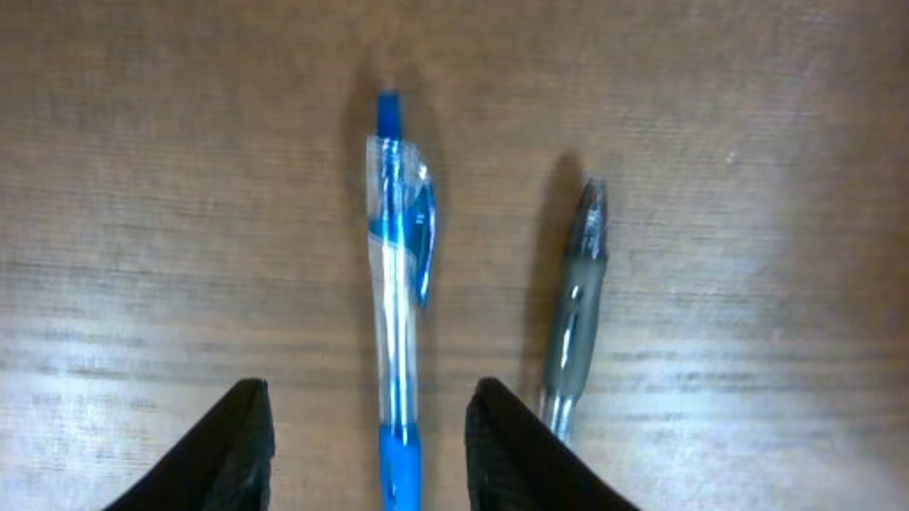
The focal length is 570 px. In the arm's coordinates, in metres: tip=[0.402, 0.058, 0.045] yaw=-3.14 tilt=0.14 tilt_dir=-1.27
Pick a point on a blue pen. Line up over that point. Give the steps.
Blue pen: pixel (400, 185)
Spot straight below the gripper: (386, 278)
Error right in the picture ≈ 0.003 m
Error up in the picture ≈ 0.024 m
Picture right, in the arm's axes = (cos(yaw), sin(yaw)) = (cos(-3.14), sin(-3.14)) = (-1.000, -0.002)
Picture up, in the arm's axes = (-sin(yaw), cos(yaw)) = (0.002, -1.000)
Move = error right × picture right + error up × picture up = 0.003 × (-1.000, -0.002) + 0.024 × (0.002, -1.000) = (-0.003, -0.024) m
Target = tip + move = (0.402, 0.058) + (-0.003, -0.024) = (0.399, 0.034) m
Distance to move = √((-0.003)² + (-0.024)²) = 0.024 m
Lined up before moving (within 0.02 m)? 0.024 ≥ 0.02, so no
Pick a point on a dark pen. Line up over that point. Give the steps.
Dark pen: pixel (583, 256)
Spot straight below the gripper: (386, 278)
Error right in the picture ≈ 0.049 m
Error up in the picture ≈ 0.006 m
Picture right, in the arm's axes = (cos(yaw), sin(yaw)) = (cos(-3.14), sin(-3.14)) = (-1.000, -0.002)
Picture up, in the arm's axes = (-sin(yaw), cos(yaw)) = (0.002, -1.000)
Move = error right × picture right + error up × picture up = 0.049 × (-1.000, -0.002) + 0.006 × (0.002, -1.000) = (-0.049, -0.006) m
Target = tip + move = (0.402, 0.058) + (-0.049, -0.006) = (0.353, 0.052) m
Distance to move = √((-0.049)² + (-0.006)²) = 0.049 m
Lined up before moving (within 0.02 m)? 0.049 ≥ 0.02, so no
